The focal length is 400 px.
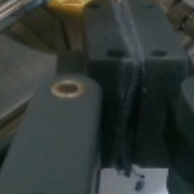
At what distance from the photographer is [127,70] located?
86 mm

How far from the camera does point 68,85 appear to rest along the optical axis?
81 mm

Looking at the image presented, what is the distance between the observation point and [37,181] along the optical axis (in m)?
0.06

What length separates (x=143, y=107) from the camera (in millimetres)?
88

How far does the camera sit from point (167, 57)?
0.08 metres

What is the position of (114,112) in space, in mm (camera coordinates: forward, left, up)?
(90, -4, -3)

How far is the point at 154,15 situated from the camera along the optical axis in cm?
10.2

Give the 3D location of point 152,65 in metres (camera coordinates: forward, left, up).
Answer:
(0.084, -0.012, 0.007)

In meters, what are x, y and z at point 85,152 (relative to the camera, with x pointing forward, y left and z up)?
(0.064, 0.002, -0.009)

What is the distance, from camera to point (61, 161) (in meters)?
0.06

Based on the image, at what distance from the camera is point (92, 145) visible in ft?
0.22

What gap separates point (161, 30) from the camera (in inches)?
3.74
